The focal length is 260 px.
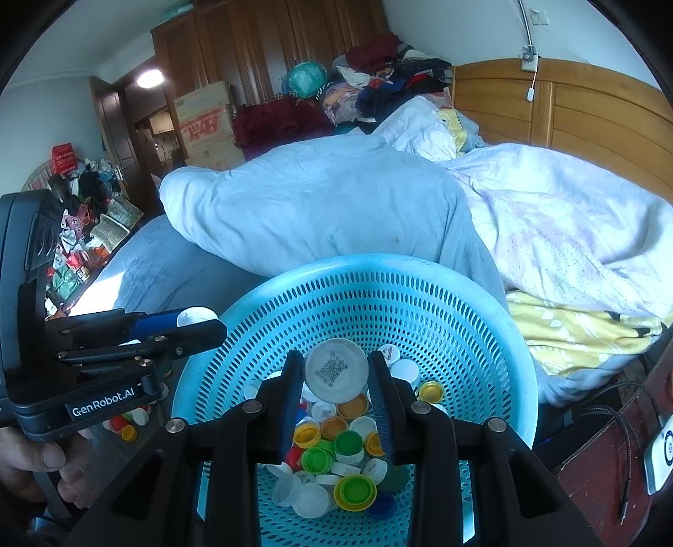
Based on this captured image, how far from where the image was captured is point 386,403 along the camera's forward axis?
0.082 meters

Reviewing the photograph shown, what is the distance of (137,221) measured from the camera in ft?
5.486

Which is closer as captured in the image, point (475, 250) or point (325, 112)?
point (475, 250)

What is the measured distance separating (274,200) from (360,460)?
2.455 ft

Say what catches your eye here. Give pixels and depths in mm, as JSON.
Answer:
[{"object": "white QR-printed lid", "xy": [335, 377], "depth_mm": 114}]

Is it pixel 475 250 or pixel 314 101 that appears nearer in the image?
pixel 475 250

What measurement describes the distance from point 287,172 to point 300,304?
0.840 metres

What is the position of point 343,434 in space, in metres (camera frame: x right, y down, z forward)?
(0.013, 0.154, 0.247)

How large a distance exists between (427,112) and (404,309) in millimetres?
1098

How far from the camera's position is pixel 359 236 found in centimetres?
40.5

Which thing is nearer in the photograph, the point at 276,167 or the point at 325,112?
the point at 276,167

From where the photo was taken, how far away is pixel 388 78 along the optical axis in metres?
1.169

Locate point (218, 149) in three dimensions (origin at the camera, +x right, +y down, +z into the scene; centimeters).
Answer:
(-76.8, -95.7, 144.6)

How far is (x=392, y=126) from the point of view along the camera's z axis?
106.9 cm

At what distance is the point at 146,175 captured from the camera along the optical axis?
84.68 inches

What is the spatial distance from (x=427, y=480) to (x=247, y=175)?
1.176m

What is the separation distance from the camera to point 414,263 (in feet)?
0.998

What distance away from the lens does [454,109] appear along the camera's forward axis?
0.887 meters
